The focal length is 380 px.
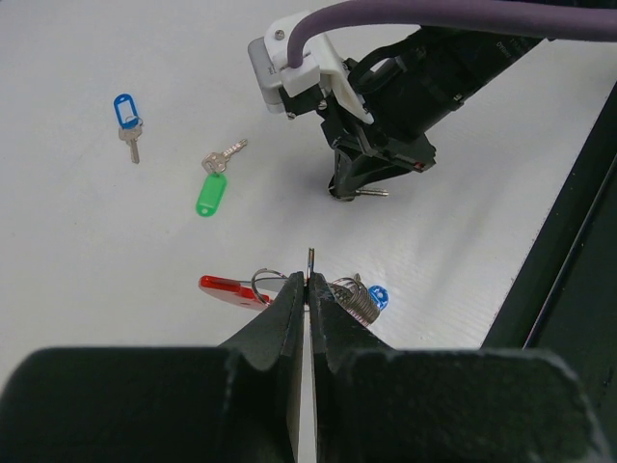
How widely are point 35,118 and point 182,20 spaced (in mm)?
207

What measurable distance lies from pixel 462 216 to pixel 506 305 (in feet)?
0.30

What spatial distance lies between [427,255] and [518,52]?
0.19 metres

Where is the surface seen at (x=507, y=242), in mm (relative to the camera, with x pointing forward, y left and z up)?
(355, -186, -5)

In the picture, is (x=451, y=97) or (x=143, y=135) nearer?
(x=451, y=97)

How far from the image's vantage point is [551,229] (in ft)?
1.18

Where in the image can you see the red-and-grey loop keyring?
(227, 287)

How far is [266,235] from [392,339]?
0.15m

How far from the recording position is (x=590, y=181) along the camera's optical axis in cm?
37.2

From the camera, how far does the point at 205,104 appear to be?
420mm

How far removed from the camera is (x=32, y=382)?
3.2 centimetres

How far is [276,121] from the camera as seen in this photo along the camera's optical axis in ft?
1.34

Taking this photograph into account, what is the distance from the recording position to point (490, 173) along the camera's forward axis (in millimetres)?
377

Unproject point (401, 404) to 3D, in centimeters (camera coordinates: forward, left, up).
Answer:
(3.1, -0.7, -1.4)

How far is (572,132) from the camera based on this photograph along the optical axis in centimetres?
38.6

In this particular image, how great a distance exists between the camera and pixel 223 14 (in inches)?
18.10

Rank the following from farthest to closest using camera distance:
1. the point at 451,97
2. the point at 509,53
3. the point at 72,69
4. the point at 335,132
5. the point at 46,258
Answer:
the point at 72,69
the point at 46,258
the point at 335,132
the point at 451,97
the point at 509,53

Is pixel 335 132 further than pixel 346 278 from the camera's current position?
No
